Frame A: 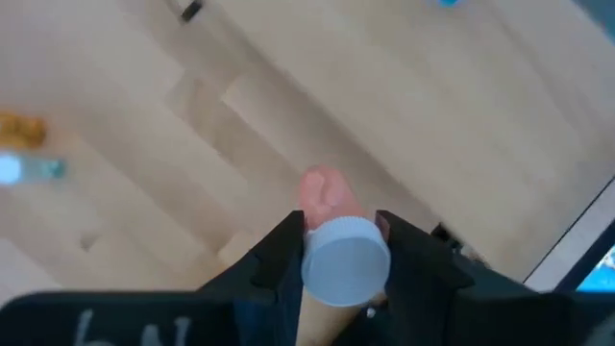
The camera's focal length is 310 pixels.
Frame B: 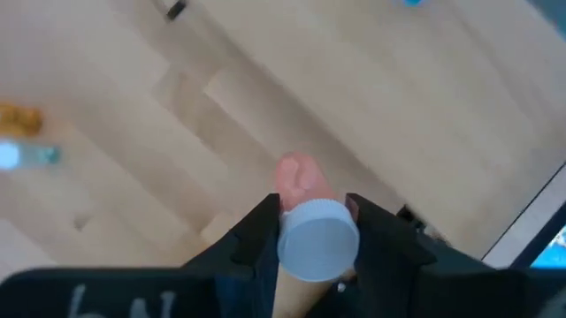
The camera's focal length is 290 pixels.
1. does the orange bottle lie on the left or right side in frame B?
left
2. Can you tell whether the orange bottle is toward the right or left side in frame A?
left
